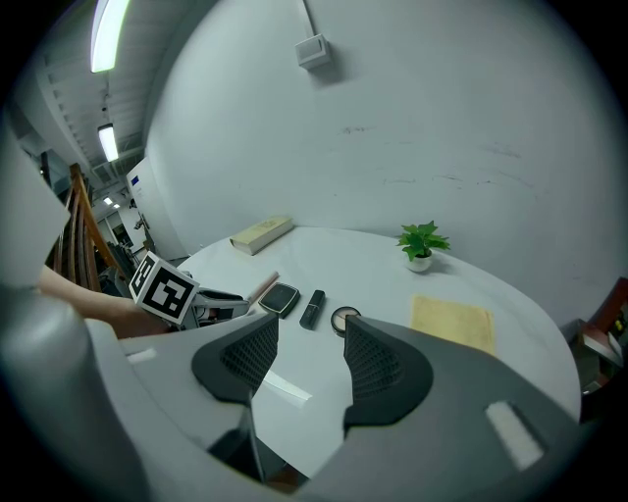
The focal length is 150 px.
* **distant one of the spot at pixel 215,235, the spot at pixel 363,379:** the spot at pixel 215,235
* **the spot at pixel 375,146 camera depth:** 34.7 cm
* **dist the spot at pixel 433,263 to the spot at pixel 375,146:** 34.2 cm
